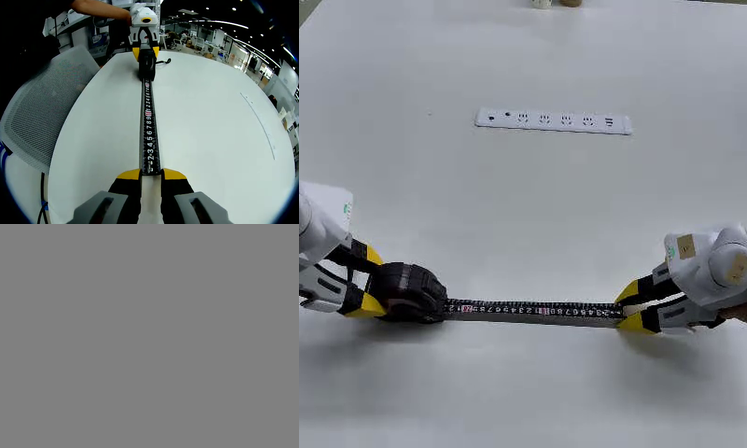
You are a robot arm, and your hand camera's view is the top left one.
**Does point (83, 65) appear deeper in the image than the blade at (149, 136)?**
Yep.

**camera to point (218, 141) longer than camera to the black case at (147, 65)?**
Nope.

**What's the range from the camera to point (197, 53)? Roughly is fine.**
3277 mm.

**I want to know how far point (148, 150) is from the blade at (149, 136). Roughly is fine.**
24 mm.

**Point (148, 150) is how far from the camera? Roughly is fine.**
130 mm.

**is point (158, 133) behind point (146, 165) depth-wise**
Yep.

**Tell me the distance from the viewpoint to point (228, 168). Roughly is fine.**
111 mm.

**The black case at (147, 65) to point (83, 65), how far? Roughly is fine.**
259 mm.

